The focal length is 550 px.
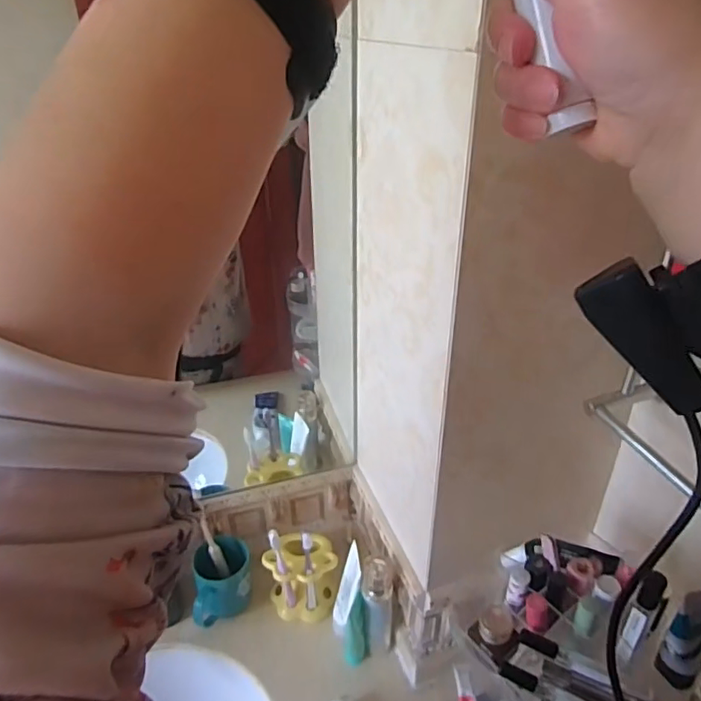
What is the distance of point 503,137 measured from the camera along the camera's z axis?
415 millimetres

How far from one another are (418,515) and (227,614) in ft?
1.26

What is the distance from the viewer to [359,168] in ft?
2.12

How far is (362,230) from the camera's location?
0.68m

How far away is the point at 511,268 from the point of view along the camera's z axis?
498 millimetres

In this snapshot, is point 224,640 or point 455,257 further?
point 224,640

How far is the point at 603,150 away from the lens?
0.758 feet

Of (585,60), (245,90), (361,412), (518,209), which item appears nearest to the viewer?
(245,90)

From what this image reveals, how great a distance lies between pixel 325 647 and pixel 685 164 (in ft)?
2.69

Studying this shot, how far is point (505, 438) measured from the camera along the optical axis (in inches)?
24.03

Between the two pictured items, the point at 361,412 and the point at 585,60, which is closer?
the point at 585,60

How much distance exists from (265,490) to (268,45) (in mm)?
786

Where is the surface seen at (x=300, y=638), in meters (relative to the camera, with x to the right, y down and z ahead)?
(-0.074, 0.432, 0.829)

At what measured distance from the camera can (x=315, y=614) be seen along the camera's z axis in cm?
86.6

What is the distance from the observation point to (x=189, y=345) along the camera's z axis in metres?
1.33

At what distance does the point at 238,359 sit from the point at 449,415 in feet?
3.48

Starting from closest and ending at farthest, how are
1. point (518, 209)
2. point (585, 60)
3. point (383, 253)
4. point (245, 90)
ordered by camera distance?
point (245, 90)
point (585, 60)
point (518, 209)
point (383, 253)

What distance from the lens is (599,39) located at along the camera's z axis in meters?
0.20

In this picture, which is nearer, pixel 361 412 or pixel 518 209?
pixel 518 209

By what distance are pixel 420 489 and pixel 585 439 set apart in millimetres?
195

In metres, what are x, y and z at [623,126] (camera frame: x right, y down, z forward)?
(0.106, -0.087, 0.215)

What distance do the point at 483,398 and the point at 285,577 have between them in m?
0.44

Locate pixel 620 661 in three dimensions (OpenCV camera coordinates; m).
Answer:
(0.245, 0.282, 0.502)
